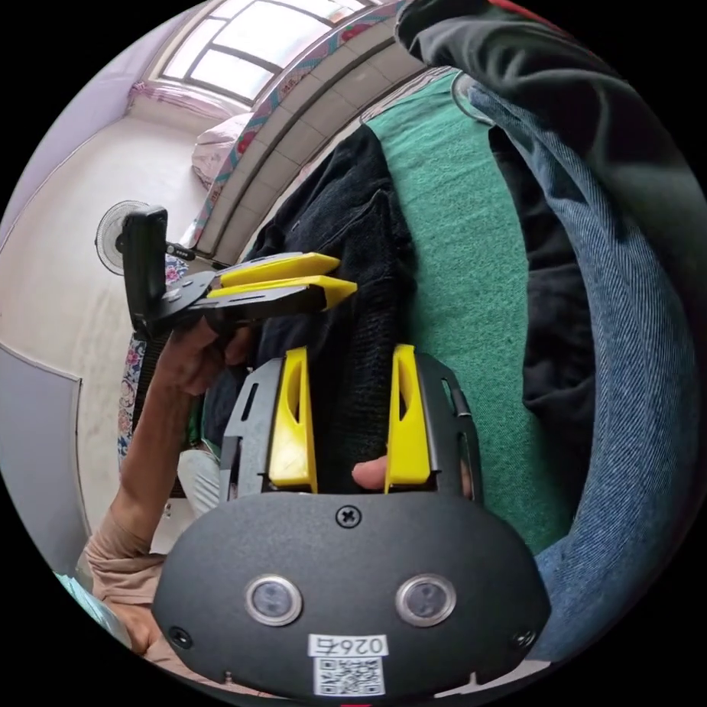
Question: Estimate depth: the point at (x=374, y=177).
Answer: About 25 centimeters from the camera.

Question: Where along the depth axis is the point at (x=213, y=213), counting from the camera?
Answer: Somewhere near 126 centimeters.

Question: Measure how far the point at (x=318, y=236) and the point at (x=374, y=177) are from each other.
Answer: Just about 12 centimeters.

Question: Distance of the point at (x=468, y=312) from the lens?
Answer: Looks like 15 centimeters.

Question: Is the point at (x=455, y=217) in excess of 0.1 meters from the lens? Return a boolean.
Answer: true

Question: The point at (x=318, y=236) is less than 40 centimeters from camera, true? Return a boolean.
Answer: true

